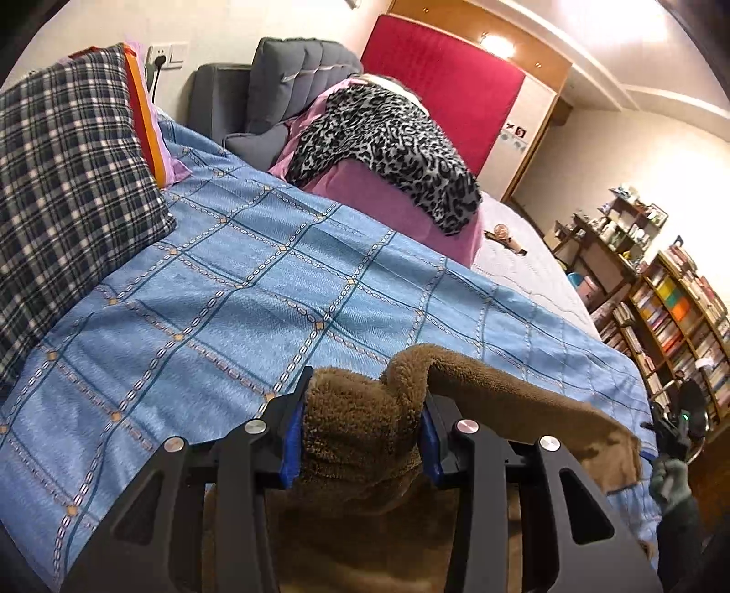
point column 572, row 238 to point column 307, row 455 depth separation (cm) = 267
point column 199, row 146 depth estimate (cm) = 52
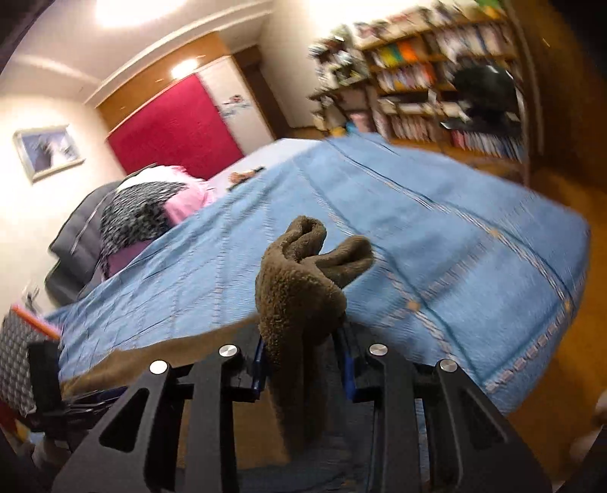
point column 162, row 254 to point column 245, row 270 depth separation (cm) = 26
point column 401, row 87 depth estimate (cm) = 176
